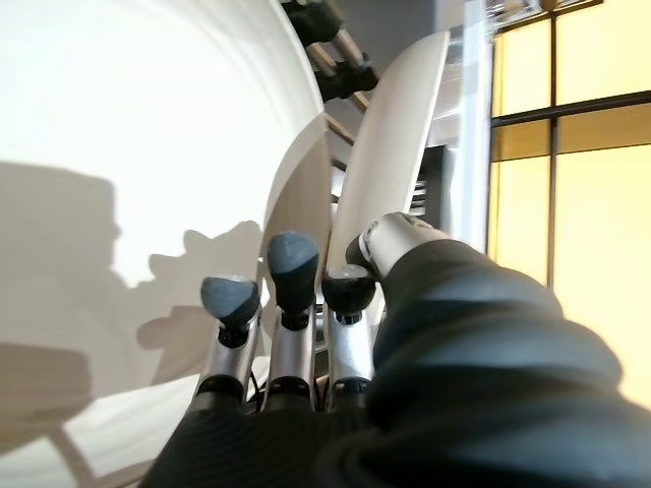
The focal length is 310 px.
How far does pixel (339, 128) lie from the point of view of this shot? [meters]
Roughly 0.250m.
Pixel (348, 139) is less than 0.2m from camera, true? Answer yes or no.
No.
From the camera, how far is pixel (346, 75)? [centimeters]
Somewhere near 17.3cm.
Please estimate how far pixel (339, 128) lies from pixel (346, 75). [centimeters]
The distance is about 7.7cm.
